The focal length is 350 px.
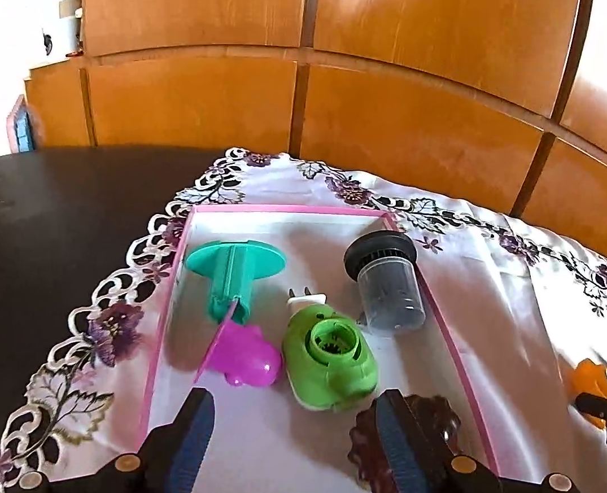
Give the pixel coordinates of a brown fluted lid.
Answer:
[375, 445]

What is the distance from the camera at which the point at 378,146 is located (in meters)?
0.496

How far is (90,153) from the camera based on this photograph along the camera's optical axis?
0.504 metres

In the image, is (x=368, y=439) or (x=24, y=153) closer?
(x=368, y=439)

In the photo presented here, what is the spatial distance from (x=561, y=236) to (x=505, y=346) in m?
0.334

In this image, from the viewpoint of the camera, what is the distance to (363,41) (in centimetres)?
40.9

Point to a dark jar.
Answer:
[389, 279]

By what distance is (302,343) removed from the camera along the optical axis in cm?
18.9

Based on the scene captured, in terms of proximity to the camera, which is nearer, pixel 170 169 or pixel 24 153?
pixel 170 169

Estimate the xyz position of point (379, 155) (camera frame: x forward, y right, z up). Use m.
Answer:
(0.504, 0.113, 0.139)

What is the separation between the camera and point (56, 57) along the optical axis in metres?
0.512

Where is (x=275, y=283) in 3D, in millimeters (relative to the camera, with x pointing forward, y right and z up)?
(273, -22, -29)

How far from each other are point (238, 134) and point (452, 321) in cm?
41.2

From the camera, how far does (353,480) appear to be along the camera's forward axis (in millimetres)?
157

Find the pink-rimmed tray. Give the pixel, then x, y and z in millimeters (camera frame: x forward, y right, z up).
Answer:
[452,362], at (200, 97, -72)

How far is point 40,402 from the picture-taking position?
16.7cm

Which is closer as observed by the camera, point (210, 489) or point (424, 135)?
point (210, 489)

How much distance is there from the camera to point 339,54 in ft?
1.404

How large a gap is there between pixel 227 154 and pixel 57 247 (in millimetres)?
261

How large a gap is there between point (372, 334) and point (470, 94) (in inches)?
15.12
